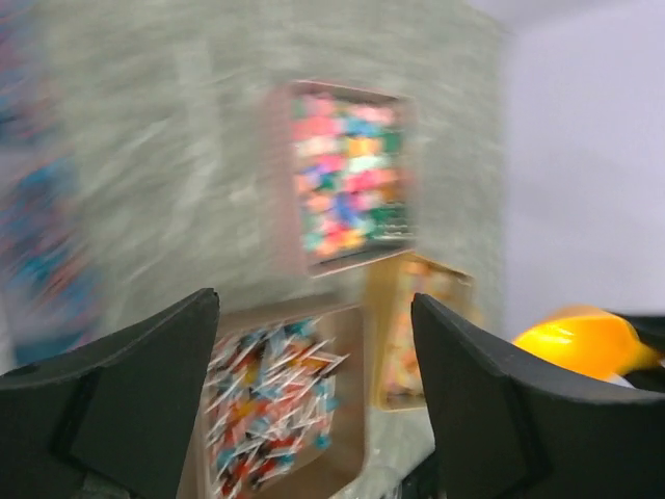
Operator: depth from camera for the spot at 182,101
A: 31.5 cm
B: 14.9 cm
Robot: A
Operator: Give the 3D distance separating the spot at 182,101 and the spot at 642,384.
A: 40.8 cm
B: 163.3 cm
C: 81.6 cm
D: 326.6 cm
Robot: A
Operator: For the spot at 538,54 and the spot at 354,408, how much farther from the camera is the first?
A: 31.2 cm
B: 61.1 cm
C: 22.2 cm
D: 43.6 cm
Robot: A
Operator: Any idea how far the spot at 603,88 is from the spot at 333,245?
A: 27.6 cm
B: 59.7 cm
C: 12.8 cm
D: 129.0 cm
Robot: B
